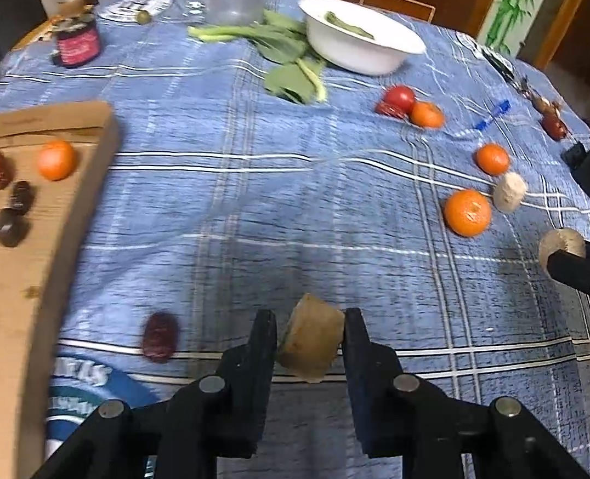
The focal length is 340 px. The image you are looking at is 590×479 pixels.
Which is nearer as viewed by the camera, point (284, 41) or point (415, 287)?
point (415, 287)

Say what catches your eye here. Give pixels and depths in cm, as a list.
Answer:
- blue checked cloth [256, 202]: 20.7 cm
- mandarin [57, 160]: 19.8 cm
- cardboard tray [92, 125]: 22.1 cm

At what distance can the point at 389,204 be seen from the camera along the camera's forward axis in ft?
0.784

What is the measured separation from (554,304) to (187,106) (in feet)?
1.159

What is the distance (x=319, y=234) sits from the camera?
8.55 inches

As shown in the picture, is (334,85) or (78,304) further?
(334,85)

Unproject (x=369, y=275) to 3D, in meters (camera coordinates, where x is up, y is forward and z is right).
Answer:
(-0.023, 0.205, 0.046)

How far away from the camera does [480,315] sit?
19.8 cm

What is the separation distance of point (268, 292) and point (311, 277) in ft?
0.091

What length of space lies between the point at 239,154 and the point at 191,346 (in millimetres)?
146

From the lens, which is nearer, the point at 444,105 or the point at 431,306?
the point at 431,306

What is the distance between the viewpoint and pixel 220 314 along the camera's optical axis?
18.0cm

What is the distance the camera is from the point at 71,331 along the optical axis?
0.159 metres

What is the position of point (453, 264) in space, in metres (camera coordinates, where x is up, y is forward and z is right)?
(-0.019, 0.219, 0.112)

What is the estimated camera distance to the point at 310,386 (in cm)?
16.3

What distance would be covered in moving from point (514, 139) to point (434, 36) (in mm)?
256

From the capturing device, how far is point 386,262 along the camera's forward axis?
0.696 feet

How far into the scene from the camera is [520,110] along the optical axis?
1.204 feet
